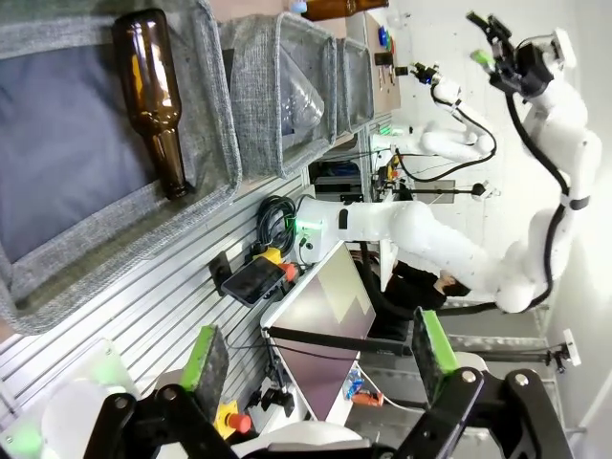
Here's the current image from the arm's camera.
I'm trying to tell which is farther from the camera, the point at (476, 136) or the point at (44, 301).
The point at (476, 136)
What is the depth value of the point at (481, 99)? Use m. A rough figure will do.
2.8 m
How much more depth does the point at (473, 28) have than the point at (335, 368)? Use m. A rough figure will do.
1.5 m
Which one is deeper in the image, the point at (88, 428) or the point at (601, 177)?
The point at (601, 177)
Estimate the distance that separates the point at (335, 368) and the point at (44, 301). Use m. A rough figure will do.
0.9 m
